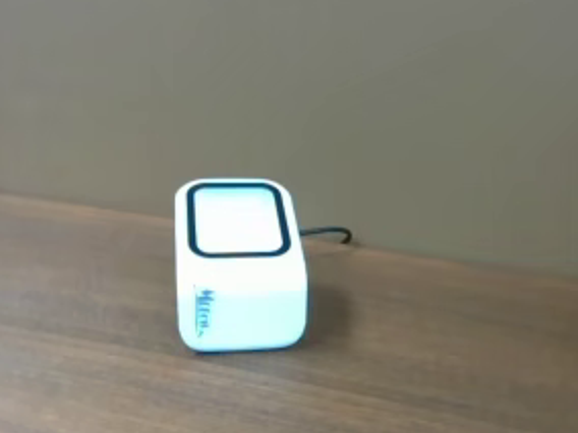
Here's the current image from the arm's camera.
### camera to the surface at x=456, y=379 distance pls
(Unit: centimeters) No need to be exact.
about 44 centimeters

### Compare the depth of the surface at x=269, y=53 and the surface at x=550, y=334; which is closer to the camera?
the surface at x=550, y=334

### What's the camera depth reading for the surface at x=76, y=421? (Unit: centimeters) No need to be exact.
about 39 centimeters

